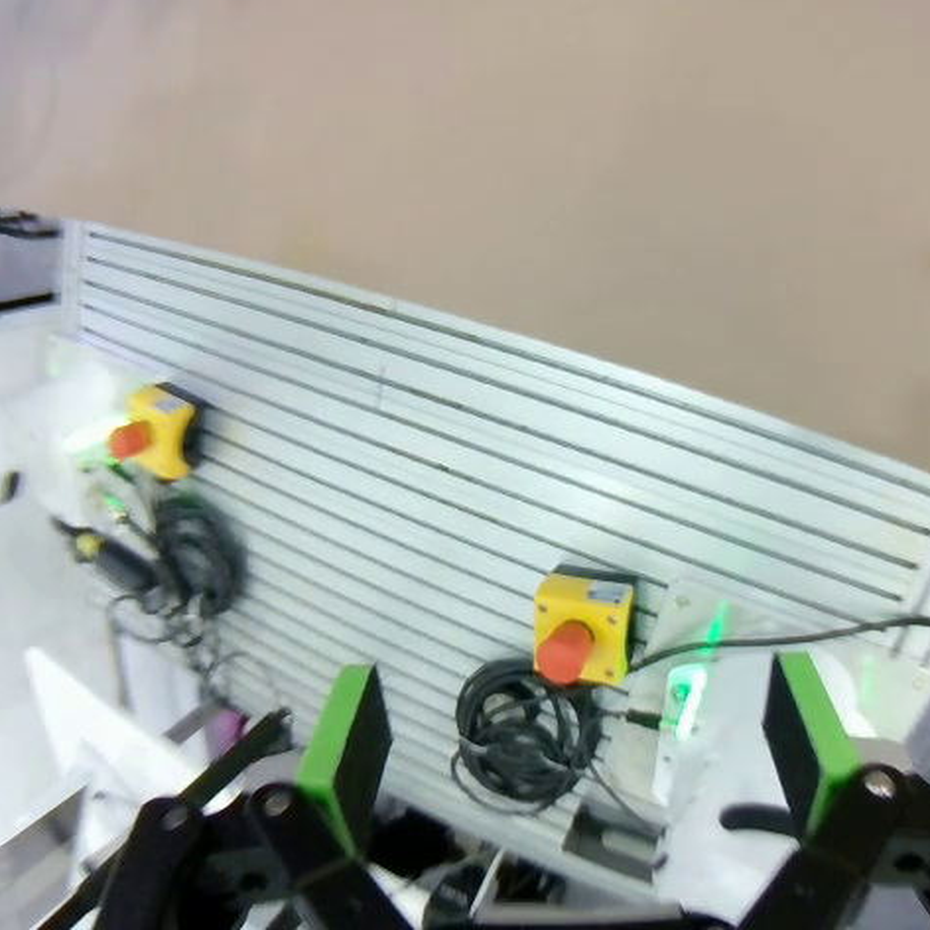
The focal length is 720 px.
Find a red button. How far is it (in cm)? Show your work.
Position in the image: (562, 653)
Endpoints: (549, 680), (578, 623)
Size in pixels = sqrt((578 - 549)**2 + (680 - 623)**2) = 64 px
Physical size ~ 4.9 cm
Distance = focal length * physical size / size in pixels = 720 * 4.9 / 64 = 55.1 cm
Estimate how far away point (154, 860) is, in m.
0.078
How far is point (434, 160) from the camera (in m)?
0.392
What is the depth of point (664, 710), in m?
0.583
